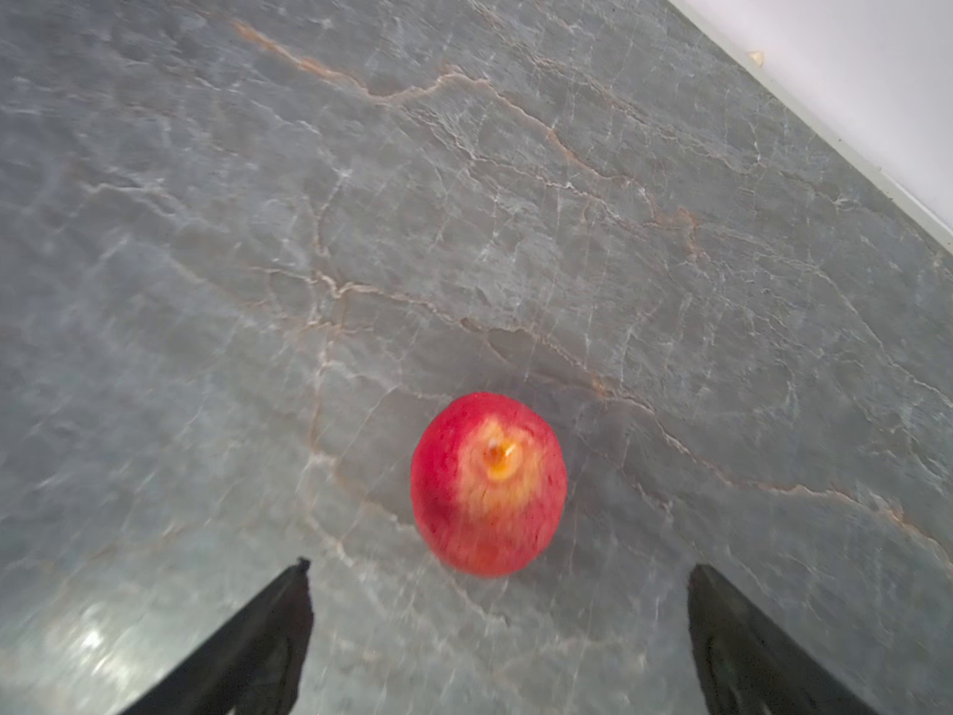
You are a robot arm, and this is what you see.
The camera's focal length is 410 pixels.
Measured from the fingertips, the red apple is 0.033 m away.
